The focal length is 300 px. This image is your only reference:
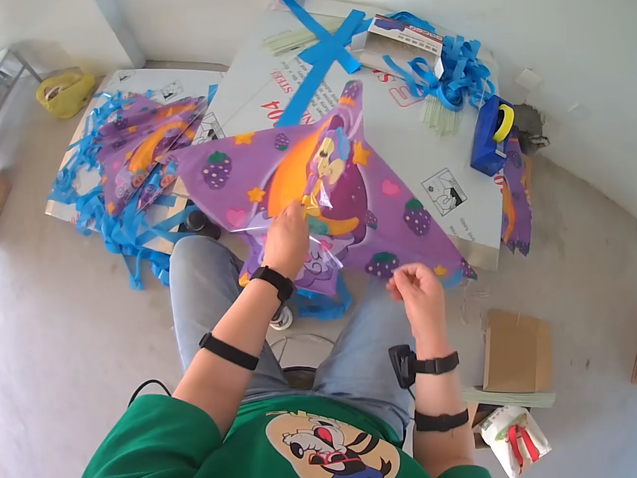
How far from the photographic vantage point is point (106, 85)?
1089 mm

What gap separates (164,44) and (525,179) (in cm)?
172.0

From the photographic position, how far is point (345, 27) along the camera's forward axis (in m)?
0.739

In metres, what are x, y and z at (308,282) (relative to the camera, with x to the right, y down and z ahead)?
(-0.018, 0.077, 0.526)

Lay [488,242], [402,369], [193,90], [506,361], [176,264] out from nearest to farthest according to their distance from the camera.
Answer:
[402,369] → [176,264] → [488,242] → [506,361] → [193,90]

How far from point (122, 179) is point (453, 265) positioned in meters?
1.137

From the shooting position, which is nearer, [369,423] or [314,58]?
[369,423]

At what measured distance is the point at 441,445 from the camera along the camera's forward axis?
1.096 ft

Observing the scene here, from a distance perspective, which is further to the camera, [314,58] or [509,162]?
[509,162]

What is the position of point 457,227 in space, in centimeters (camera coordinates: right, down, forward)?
(32.3, -2.7, 64.8)

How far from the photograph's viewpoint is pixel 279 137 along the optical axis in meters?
0.662

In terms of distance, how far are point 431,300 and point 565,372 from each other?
4.219 ft

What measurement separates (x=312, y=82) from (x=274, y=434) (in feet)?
2.451

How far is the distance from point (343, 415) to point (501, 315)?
2.973ft

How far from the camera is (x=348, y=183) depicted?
629 mm

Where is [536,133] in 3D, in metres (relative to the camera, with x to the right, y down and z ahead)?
(0.991, -0.493, 1.053)

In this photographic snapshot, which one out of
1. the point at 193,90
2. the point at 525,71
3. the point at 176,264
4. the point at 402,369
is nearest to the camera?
the point at 402,369

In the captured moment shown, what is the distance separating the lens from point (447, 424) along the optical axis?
33.9 cm

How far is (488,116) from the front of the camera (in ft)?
2.093

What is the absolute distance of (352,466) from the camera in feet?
0.792

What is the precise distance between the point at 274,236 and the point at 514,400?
3.759ft

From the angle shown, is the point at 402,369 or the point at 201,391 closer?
the point at 201,391

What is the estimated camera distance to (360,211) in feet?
2.020
